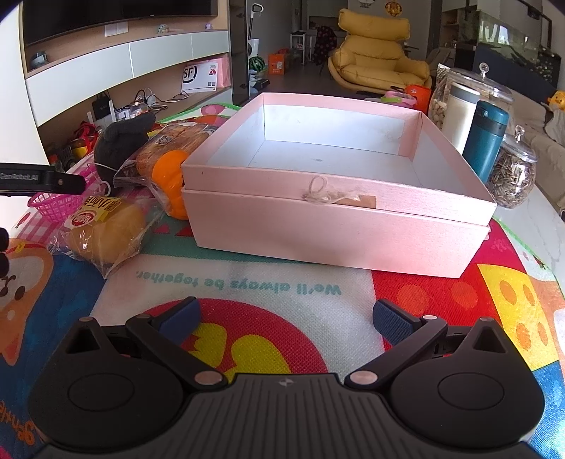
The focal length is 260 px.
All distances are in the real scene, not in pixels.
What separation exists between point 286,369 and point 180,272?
96 mm

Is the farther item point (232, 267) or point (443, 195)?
point (232, 267)

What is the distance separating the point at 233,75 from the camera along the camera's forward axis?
1936mm

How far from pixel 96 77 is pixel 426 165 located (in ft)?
3.915

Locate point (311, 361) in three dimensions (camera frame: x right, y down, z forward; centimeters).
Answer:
(1.3, 6.4, 12.6)

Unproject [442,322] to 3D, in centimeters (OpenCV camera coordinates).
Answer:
(5.7, 3.1, 8.1)

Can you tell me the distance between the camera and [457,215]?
0.129 m

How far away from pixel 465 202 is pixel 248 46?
8.856 ft

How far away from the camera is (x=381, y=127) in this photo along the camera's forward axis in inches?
10.87

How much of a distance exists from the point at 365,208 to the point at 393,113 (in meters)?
0.194

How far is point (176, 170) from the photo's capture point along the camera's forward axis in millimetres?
169

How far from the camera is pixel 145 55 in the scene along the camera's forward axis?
0.932m

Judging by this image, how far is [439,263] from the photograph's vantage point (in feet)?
0.505

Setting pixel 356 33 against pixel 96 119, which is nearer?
pixel 96 119

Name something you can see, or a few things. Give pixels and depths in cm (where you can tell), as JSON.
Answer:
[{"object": "bagged bun", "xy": [102, 230], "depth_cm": 14.7}, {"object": "teal flask", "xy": [486, 139], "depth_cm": 31.4}, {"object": "strainer", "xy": [53, 204]}, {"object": "mat", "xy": [247, 278], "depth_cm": 16.7}, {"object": "pumpkin", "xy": [171, 180], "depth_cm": 17.0}, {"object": "plush toy", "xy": [122, 142], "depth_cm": 21.0}]

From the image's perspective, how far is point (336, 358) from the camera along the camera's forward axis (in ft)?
0.415

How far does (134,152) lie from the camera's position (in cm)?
20.3

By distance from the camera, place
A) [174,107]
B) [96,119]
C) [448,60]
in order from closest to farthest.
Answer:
[96,119]
[174,107]
[448,60]
